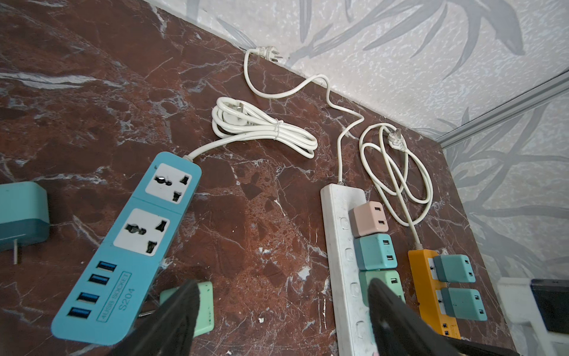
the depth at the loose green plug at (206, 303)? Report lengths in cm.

19.2 cm

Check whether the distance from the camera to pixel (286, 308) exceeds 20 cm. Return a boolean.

true

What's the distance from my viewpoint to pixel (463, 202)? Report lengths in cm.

63.4 cm

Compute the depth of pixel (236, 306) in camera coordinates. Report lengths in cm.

22.6 cm

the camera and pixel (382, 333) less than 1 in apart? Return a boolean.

false

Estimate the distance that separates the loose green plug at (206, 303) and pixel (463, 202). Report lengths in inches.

30.8 in

